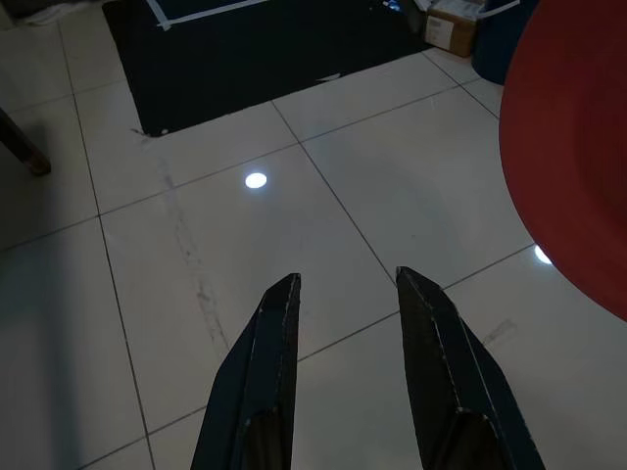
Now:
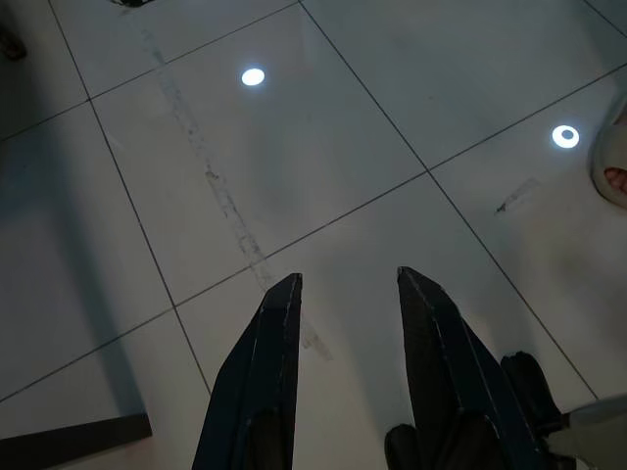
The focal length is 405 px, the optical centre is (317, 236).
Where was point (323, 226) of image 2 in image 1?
[306, 356]
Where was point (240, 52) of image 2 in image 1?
[242, 182]
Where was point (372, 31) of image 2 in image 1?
[362, 173]
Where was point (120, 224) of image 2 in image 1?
[106, 340]
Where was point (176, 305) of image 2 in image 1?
[149, 432]
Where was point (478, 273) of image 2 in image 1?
hidden
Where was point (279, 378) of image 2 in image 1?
on the gripper
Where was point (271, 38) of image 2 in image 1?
[272, 172]
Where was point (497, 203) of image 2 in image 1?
hidden
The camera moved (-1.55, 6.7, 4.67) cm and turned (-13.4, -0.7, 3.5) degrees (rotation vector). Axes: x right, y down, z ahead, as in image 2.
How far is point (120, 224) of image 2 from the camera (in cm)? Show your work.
Match in image 1: (106, 340)
Lens distortion: small
Corrected for the turn = (106, 340) rotated by (13.4, 0.7, -3.5) degrees = (123, 255)
Parallax in y = 255 - 224 = 31 px
Pixels from centre = 255 - 236 = 19 px
Depth = (focal length * move down - pixels from centre * move ahead) / parallax = (405 * 6.7 - 19 * 4.67) / 31 = (2713.5 - 88.73) / 31 = 2624.77 / 31 = 84.7 cm
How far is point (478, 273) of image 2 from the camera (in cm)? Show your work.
Match in image 1: hidden, so can't triangulate
Depth by eye: about 74.1 cm
